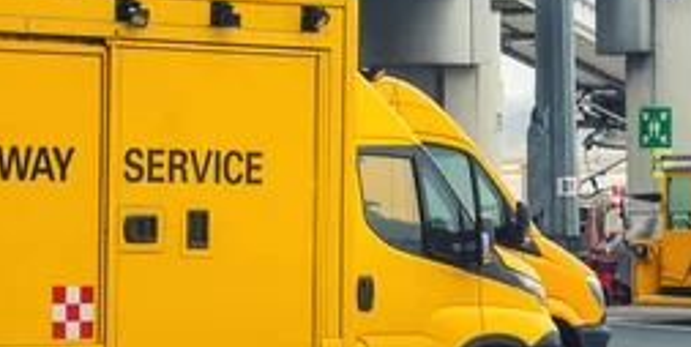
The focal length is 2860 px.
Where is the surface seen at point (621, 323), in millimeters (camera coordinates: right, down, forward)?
(2970, 1618, 30768)

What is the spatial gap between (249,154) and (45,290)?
1.34 meters

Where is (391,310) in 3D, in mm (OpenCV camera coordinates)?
(250, 737, 15451)

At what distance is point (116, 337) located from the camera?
1426 centimetres

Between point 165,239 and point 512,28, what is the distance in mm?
47085

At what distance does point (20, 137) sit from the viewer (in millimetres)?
13969

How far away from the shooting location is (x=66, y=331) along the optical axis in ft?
46.3

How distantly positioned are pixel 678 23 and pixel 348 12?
2398 centimetres

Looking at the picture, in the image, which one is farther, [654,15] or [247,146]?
[654,15]

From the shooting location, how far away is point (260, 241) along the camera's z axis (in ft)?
48.4

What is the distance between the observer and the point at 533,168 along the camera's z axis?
41.0 meters

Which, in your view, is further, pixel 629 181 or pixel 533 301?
pixel 629 181

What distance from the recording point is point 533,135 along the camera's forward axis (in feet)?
133

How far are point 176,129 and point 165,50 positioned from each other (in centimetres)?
40

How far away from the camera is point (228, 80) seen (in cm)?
1460

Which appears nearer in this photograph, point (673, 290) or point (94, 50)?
point (94, 50)

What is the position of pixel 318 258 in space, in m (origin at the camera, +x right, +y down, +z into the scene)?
(-0.14, 0.44, 14.96)

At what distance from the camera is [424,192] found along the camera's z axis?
1578 cm

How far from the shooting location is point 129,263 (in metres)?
14.3

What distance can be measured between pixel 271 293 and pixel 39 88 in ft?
5.61

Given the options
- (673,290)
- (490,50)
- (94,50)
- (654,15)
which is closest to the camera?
(94,50)

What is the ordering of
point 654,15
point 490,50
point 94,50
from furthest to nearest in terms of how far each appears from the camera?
point 490,50 → point 654,15 → point 94,50

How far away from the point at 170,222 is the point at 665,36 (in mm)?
24899
